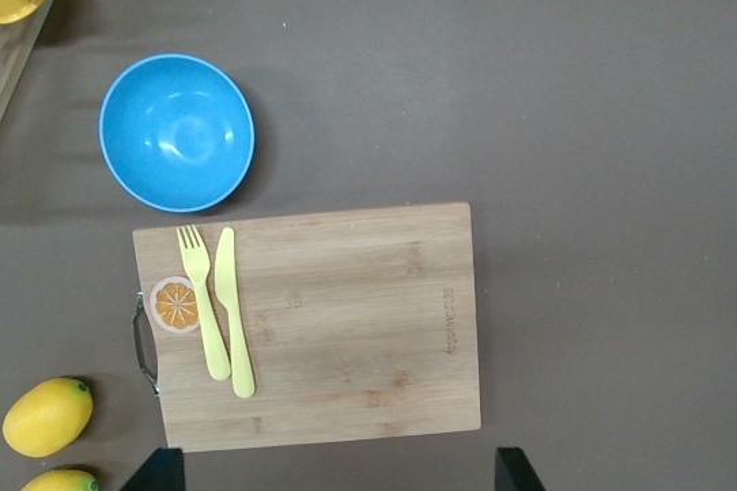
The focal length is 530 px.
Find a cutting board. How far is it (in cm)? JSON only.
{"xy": [309, 323], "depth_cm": 52.8}
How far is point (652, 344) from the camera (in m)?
0.550
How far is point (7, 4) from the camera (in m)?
0.417
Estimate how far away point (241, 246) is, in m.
0.515
